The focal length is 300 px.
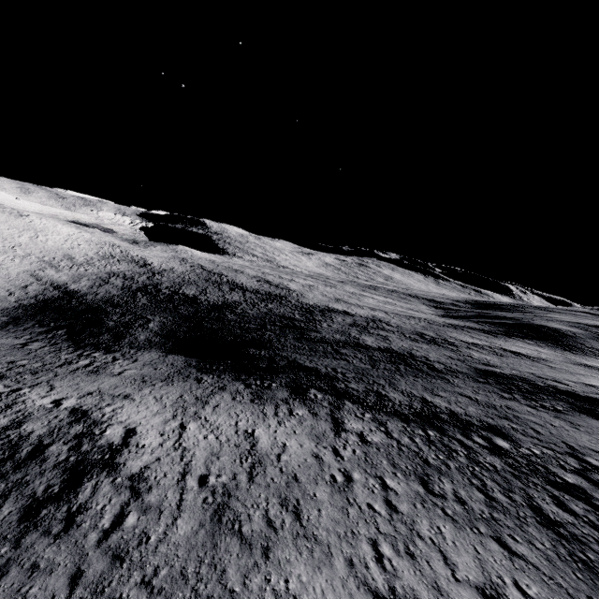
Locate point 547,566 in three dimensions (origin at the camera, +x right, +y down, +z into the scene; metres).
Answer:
(8.60, 9.25, 10.37)

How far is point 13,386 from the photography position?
23531 mm

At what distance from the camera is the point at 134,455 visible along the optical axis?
47.8 ft

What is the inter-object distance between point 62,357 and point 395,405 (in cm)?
3517

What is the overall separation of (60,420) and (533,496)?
25.4m

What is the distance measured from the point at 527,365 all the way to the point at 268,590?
43.4m

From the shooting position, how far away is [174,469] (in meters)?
13.7

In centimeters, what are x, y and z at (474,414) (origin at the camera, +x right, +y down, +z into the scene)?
(1345, 879, 2295)

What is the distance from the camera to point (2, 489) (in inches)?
452

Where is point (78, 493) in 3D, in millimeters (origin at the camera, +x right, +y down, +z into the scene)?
(-8569, 7518, 11594)

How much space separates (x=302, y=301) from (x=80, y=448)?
65.5 m

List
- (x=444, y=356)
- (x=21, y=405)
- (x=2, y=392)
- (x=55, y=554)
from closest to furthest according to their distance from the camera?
(x=55, y=554) → (x=21, y=405) → (x=2, y=392) → (x=444, y=356)

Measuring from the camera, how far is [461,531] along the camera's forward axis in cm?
1155

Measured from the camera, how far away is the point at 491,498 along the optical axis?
44.8ft

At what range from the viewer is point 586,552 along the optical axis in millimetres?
11117

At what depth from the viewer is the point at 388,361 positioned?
35.8m

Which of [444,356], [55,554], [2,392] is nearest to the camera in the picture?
[55,554]

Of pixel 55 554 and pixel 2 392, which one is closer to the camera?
pixel 55 554

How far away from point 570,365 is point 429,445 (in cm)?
3935

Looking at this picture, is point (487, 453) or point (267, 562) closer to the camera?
point (267, 562)

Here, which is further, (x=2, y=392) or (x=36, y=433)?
(x=2, y=392)

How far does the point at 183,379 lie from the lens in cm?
2752

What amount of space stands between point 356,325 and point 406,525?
150ft
